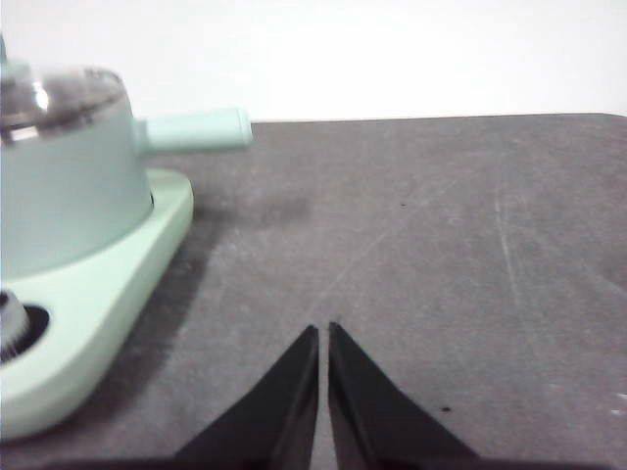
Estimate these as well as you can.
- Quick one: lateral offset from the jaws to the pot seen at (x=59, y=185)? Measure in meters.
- 0.156 meters left
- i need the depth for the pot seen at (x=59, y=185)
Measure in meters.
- 0.263 meters
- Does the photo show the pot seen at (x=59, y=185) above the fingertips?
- yes
